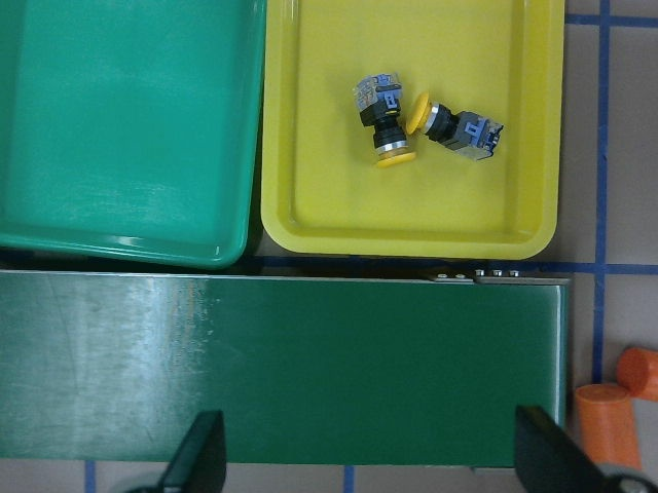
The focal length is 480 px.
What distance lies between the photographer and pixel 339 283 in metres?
0.383

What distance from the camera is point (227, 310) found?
0.383 m

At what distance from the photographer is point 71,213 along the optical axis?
444 mm

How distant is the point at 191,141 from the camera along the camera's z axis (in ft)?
1.461

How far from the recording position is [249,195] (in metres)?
0.426

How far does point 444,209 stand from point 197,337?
0.250m

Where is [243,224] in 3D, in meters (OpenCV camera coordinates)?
(-0.078, -0.020, 0.426)

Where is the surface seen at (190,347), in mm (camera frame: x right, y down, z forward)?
(-112, 81, 383)

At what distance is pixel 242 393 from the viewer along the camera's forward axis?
0.383m

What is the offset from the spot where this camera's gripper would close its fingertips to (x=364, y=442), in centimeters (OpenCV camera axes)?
(1.5, 10.0, 22.5)

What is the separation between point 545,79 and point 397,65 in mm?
133

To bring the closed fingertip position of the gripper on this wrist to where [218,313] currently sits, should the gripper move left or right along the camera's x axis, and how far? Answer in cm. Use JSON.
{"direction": "left", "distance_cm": 10.2}

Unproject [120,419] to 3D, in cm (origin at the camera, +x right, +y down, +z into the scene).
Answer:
(-16.8, 13.9, 38.2)

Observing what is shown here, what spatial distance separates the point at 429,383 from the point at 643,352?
211 millimetres

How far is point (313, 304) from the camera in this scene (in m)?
0.383

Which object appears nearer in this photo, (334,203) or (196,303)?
(196,303)

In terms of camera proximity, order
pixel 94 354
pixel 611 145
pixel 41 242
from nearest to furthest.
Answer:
1. pixel 94 354
2. pixel 41 242
3. pixel 611 145

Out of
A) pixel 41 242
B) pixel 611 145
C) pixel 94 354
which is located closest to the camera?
pixel 94 354

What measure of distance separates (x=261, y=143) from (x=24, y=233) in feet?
0.745

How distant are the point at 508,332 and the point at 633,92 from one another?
27.1 centimetres

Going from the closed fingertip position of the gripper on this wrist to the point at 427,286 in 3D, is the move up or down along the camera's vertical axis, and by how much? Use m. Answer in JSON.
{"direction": "up", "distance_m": 0.026}

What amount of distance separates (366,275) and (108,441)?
258 millimetres

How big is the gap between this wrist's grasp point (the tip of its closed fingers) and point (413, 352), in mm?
233

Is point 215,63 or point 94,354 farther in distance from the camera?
point 215,63

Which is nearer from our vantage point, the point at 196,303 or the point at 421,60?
the point at 196,303

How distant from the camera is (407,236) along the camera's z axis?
436 millimetres

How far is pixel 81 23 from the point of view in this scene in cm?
44.2
